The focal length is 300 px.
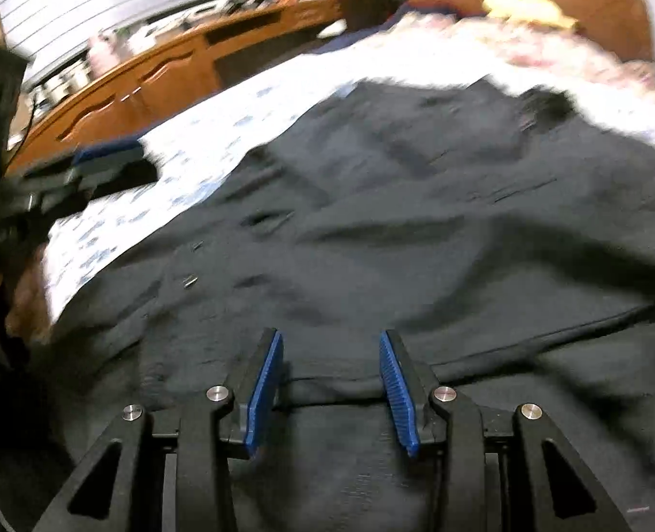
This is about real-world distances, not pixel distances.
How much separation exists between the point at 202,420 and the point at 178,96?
1.225 metres

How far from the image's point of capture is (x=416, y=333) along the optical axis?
125mm

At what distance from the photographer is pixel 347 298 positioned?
0.468 feet

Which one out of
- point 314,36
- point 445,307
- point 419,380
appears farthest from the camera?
point 314,36

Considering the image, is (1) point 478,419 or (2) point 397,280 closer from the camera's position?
(1) point 478,419

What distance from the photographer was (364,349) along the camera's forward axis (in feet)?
0.409

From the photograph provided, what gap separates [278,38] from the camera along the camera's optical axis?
1.085m

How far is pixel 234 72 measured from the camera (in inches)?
40.70

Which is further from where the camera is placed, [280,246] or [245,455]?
[280,246]

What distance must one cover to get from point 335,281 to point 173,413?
0.325 feet

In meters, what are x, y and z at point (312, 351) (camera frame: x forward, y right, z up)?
(0.128, -0.007, -0.037)

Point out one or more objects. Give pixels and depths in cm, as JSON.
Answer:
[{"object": "jacket", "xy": [430, 247], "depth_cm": 14.9}]

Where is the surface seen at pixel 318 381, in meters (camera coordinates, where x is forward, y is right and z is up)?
(0.118, -0.004, -0.048)

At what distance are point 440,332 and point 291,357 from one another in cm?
6.7

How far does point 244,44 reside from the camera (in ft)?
3.204

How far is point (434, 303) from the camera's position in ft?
0.428

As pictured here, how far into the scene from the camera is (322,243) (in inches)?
6.56

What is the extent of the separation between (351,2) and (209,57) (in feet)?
1.937
